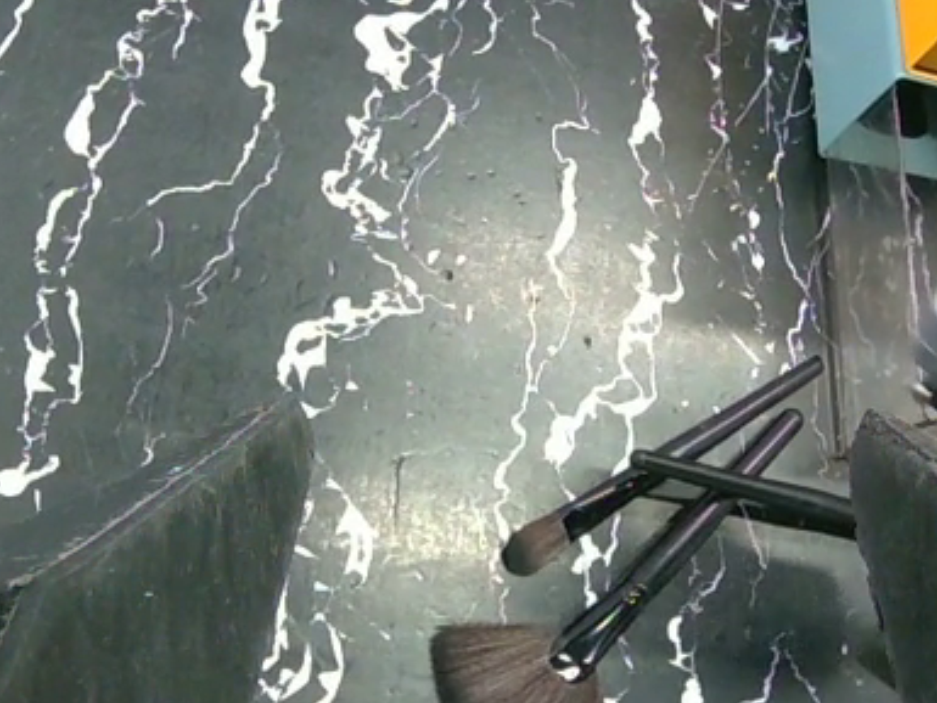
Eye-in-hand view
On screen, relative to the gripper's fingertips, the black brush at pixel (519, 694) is lower.
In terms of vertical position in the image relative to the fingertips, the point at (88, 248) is further up.
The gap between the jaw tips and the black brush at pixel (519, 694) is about 9 inches.
